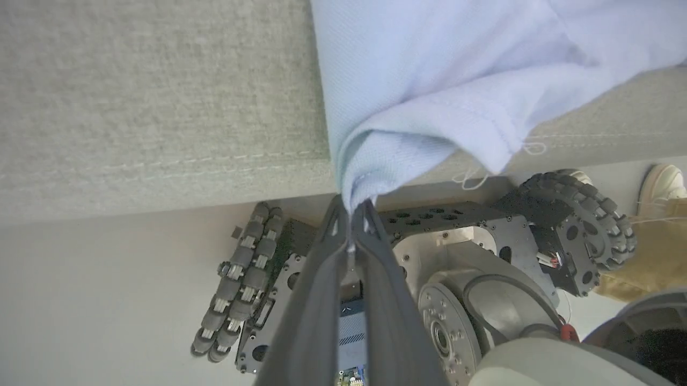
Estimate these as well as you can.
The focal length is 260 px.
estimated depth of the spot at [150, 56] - 8.2 cm
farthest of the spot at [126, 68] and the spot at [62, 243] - the spot at [62, 243]
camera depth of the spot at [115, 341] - 37.7 cm
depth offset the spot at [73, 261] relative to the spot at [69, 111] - 25.5 cm
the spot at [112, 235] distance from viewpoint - 34.1 cm
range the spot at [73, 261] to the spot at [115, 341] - 14.3 cm
